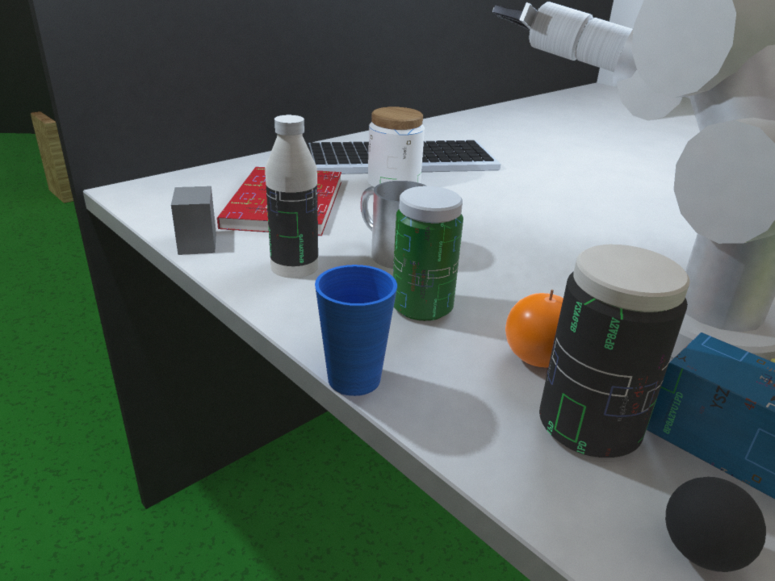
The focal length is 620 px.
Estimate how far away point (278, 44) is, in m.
1.024
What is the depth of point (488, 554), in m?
1.175
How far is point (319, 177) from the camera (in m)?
0.940
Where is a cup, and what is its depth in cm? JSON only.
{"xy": [355, 325], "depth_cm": 48.7}
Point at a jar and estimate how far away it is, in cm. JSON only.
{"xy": [612, 348], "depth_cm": 42.6}
